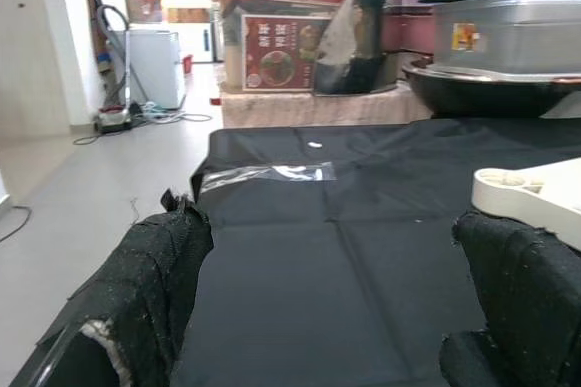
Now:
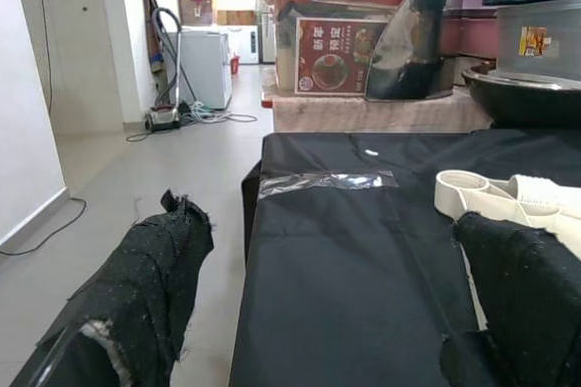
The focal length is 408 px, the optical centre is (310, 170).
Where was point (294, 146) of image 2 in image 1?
[239, 141]
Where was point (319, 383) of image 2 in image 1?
[249, 355]
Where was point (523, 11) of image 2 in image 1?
[454, 8]
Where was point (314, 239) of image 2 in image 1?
[253, 228]
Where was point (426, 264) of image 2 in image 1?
[357, 245]
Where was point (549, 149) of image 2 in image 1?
[479, 136]
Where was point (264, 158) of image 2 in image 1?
[209, 153]
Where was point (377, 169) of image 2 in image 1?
[318, 160]
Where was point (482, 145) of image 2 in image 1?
[419, 135]
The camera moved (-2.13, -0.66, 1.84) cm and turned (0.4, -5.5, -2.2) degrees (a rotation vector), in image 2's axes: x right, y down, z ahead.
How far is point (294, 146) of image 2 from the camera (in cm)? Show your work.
In image 1: (239, 141)
Lens distortion: small
Corrected for the turn = (239, 141) rotated by (-0.4, 5.5, 2.2) degrees = (280, 142)
Disparity in x = 280 - 294 = -14 px
Pixels from centre = 280 - 310 = -30 px
Depth = (focal length * move right - pixels from centre * move ahead) / disparity = (408 * (-2.13) - (-30) * 1.84) / (-14) = (-869.04 - (-55.2)) / (-14) = -813.84 / (-14) = 58.1 cm
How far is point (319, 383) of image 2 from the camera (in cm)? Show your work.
In image 1: (249, 355)
Lens distortion: small
Corrected for the turn = (249, 355) rotated by (-0.4, 5.5, 2.2) degrees = (281, 355)
Disparity in x = 281 - 319 = -38 px
Pixels from centre = 281 - 310 = -29 px
Depth = (focal length * move right - pixels from centre * move ahead) / disparity = (408 * (-2.13) - (-29) * 1.84) / (-38) = (-869.04 - (-53.36)) / (-38) = -815.68 / (-38) = 21.5 cm
